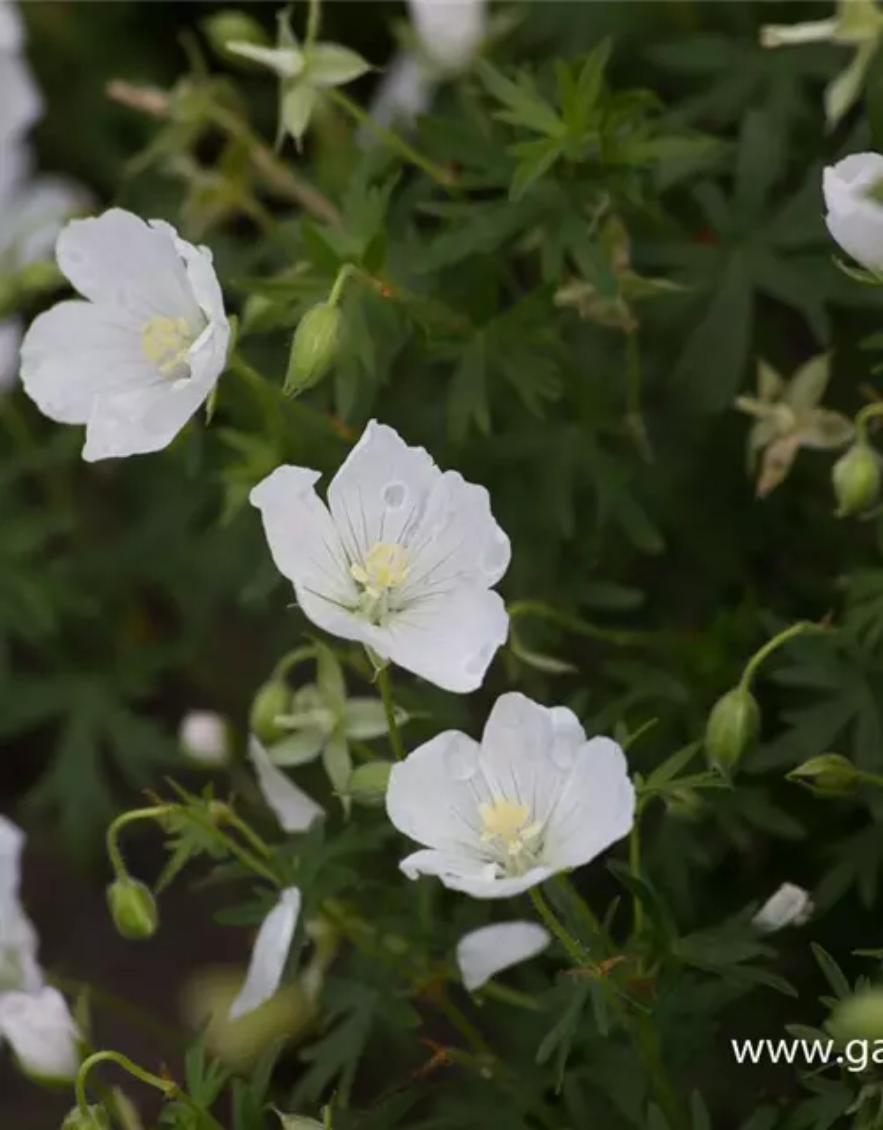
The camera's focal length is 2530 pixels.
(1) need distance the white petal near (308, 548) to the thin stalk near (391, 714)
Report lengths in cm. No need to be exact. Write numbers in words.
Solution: Two centimetres
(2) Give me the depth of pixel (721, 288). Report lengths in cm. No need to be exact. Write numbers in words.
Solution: Thirty-eight centimetres
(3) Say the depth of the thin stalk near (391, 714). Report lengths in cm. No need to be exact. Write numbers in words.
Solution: Thirty-one centimetres
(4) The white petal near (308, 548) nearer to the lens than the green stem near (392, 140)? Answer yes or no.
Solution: Yes
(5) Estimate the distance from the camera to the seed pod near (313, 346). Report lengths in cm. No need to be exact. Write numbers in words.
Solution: Thirty-two centimetres
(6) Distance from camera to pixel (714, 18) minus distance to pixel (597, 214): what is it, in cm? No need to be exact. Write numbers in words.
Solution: Nine centimetres
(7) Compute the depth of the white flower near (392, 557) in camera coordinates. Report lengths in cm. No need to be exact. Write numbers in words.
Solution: Thirty-two centimetres
